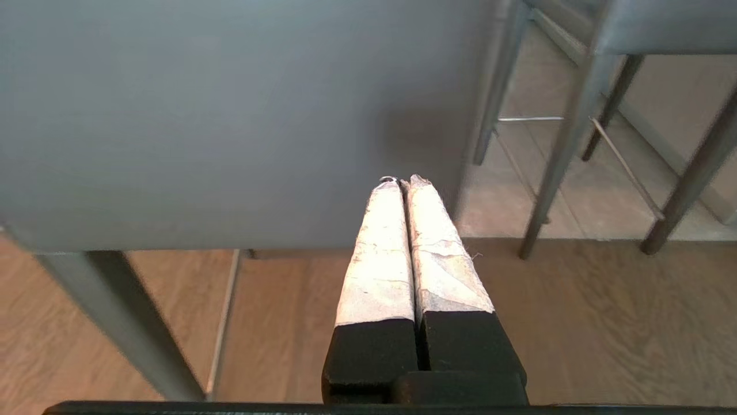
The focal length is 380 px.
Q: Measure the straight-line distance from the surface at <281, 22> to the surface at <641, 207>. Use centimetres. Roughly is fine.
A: 130 centimetres
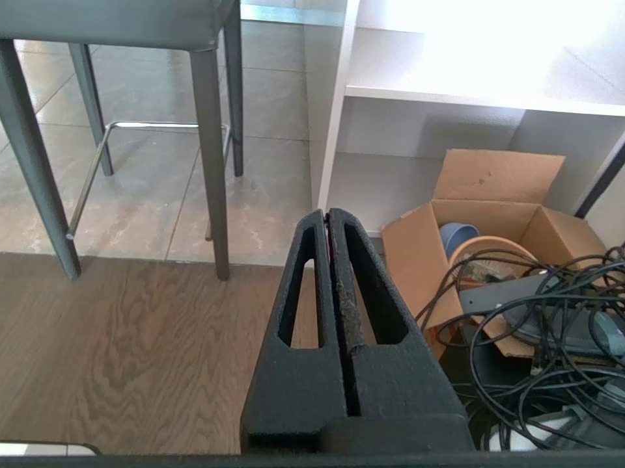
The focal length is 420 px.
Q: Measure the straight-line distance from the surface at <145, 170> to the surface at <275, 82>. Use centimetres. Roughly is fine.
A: 79 centimetres
